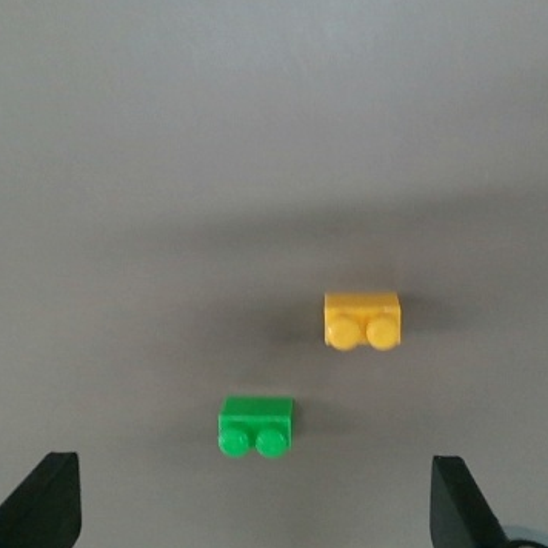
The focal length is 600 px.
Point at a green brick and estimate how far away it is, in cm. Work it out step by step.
Pixel: (251, 421)
Edges: (219, 427), (291, 427)
Span in pixels = 291 - 219 = 72 px
Real span ≈ 6.3 cm
Distance = focal length * real span / span in pixels = 600 * 6.3 / 72 = 52.5 cm
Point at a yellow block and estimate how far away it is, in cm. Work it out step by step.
Pixel: (357, 317)
Edges: (325, 321), (400, 321)
Span in pixels = 400 - 325 = 75 px
Real span ≈ 6.2 cm
Distance = focal length * real span / span in pixels = 600 * 6.2 / 75 = 49.6 cm
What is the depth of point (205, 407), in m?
0.56
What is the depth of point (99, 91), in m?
0.48
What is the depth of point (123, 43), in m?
0.47
